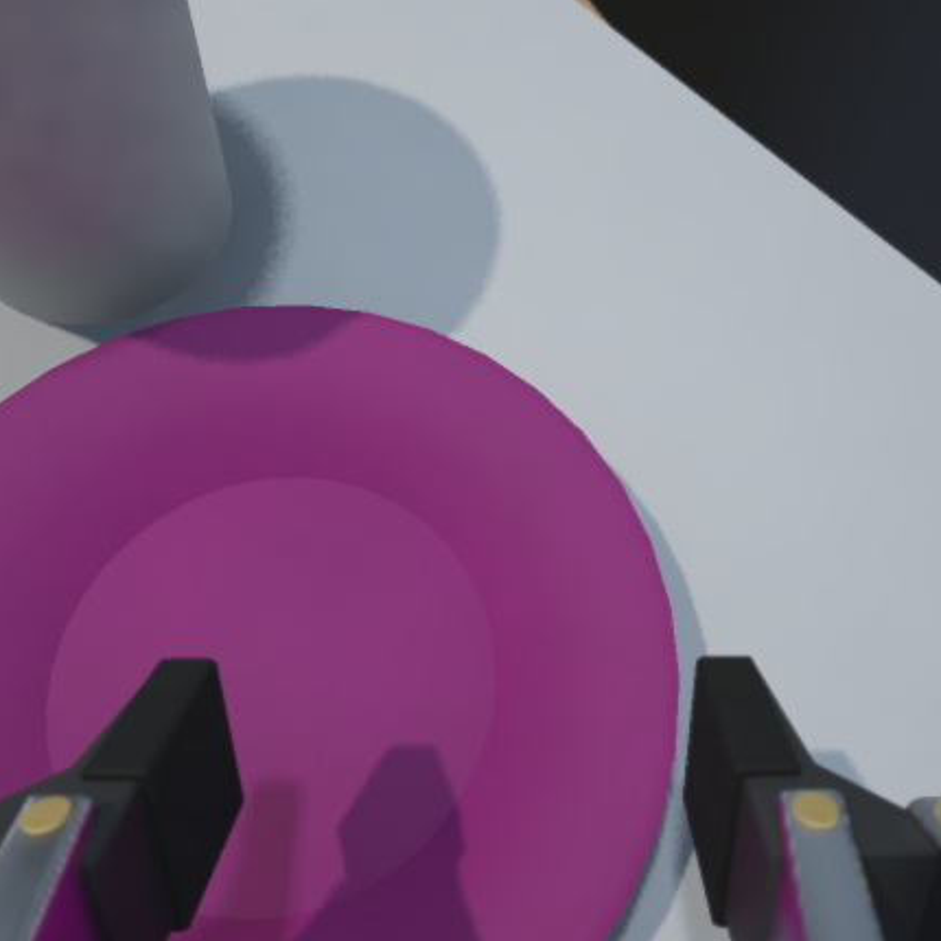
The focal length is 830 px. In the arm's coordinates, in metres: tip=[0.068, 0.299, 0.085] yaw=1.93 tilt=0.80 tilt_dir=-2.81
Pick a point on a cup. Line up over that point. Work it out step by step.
Cup: pixel (68, 121)
Where the gripper would land if lowered straight down: (471, 758)
Offset right in the image ~ -0.067 m
Offset up in the image ~ 0.099 m
Image right, in the arm's axes = (cos(yaw), sin(yaw)) = (cos(1.93), sin(1.93)) = (-0.352, 0.936)
Image up, in the arm's axes = (-sin(yaw), cos(yaw)) = (-0.936, -0.352)
Move = offset right * image right + offset up * image up = -0.067 * (-0.352, 0.936) + 0.099 * (-0.936, -0.352) = (-0.069, -0.098) m
New position = tip + move = (0.068, 0.299) + (-0.069, -0.098) = (-0.001, 0.201) m
Length of the move = sqrt((-0.069)**2 + (-0.098)**2) = 0.120 m
Lined up before the move (within 0.02 m)? 0.120 >= 0.02, so no
